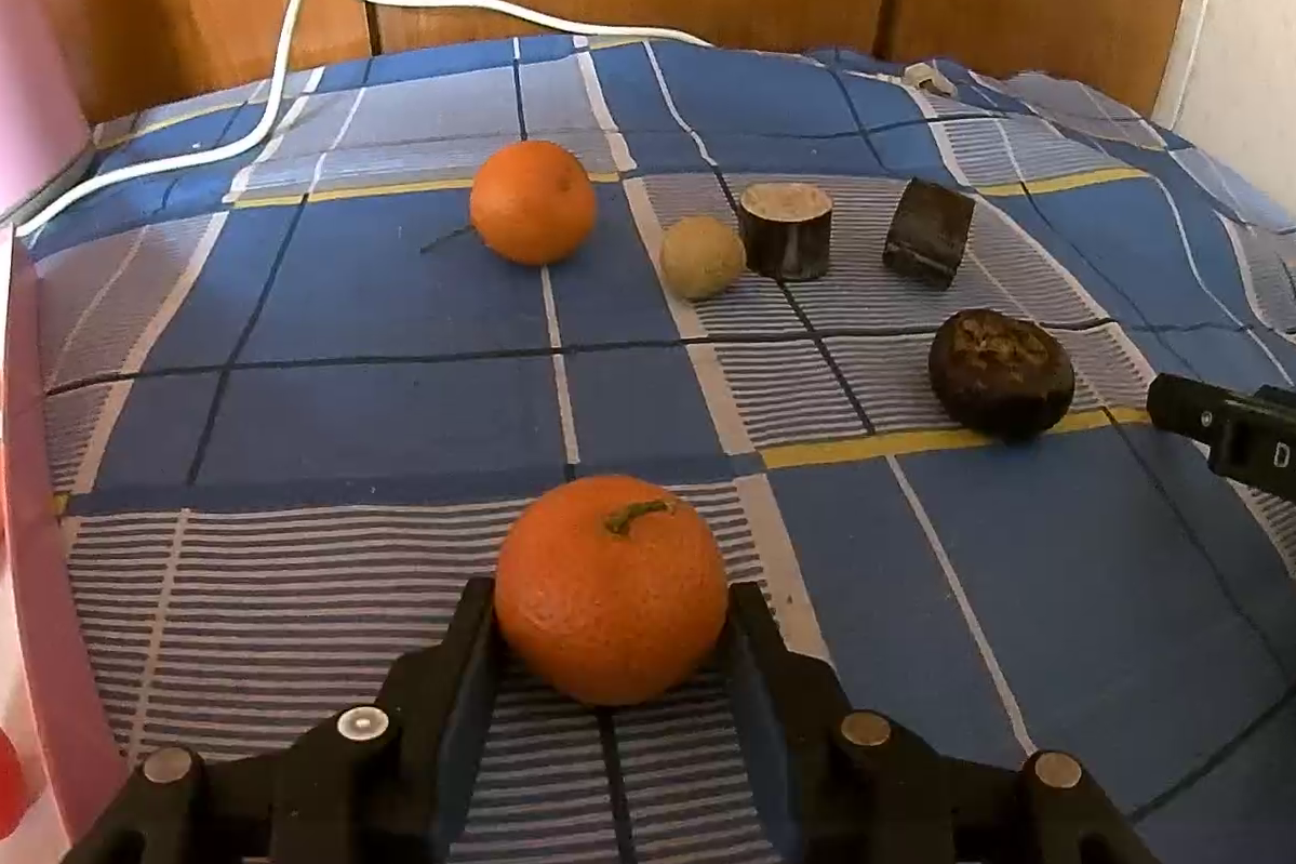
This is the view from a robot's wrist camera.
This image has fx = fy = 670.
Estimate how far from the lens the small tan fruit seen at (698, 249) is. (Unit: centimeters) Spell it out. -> Nineteen centimetres
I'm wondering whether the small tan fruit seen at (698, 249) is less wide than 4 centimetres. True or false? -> True
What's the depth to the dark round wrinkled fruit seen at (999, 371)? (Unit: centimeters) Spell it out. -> Fifteen centimetres
